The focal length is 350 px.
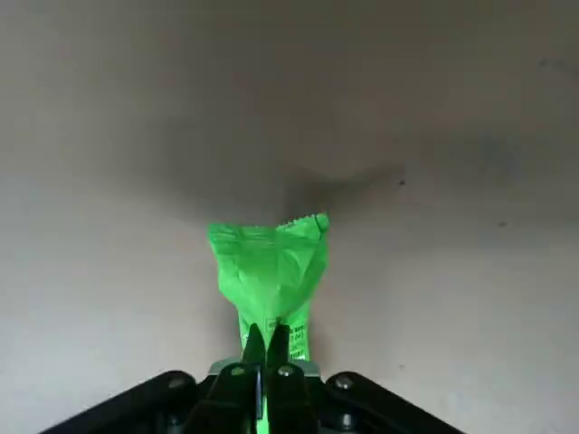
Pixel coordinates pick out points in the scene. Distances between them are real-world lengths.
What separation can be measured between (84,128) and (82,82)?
0.030m

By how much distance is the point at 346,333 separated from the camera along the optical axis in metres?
0.208

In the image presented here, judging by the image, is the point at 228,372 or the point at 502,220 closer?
the point at 228,372

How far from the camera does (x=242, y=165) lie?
0.705 feet

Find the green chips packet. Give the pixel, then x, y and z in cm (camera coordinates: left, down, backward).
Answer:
[270,263], at (0.9, 1.9, -14.8)

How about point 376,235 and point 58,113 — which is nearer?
point 376,235

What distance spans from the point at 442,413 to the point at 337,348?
7.0cm

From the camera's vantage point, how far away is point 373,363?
0.206 metres

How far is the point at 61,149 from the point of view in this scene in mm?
234

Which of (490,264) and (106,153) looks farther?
(106,153)

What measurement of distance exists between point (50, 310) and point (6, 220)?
70mm

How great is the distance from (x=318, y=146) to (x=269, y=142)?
0.099 ft

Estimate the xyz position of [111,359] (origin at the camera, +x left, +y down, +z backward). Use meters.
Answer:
(0.120, 0.095, -0.233)

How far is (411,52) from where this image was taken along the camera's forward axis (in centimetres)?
19.8

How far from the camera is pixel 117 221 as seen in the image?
0.229 m

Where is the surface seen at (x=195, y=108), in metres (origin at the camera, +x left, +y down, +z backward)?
(0.059, -0.069, -0.219)

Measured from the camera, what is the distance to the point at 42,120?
0.235m

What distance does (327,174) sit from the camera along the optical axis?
20.7 cm
